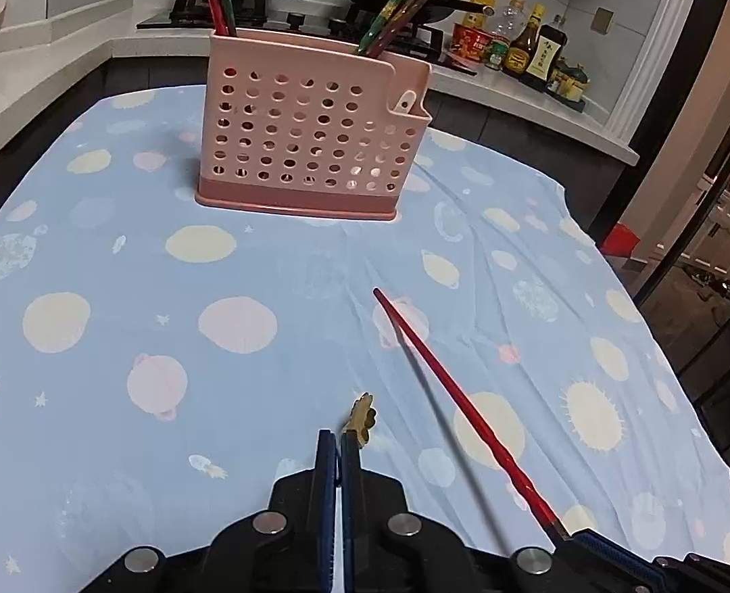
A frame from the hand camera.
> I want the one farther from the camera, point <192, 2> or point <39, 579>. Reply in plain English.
In terms of distance to the camera, between point <192, 2> and point <39, 579> the larger belongs to point <192, 2>.
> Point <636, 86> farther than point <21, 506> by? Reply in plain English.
Relative to the camera, point <636, 86> is deeper than point <21, 506> by 79.2 cm.
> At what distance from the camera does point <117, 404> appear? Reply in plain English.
From the viewpoint of this photo, point <117, 404> is 18.7 cm away.
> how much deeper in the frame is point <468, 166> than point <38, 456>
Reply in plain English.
In this image, point <468, 166> is behind point <38, 456> by roughly 39.9 cm.
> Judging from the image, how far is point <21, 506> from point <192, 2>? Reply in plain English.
The distance from point <21, 506> to point <192, 2> is 104.3 cm.
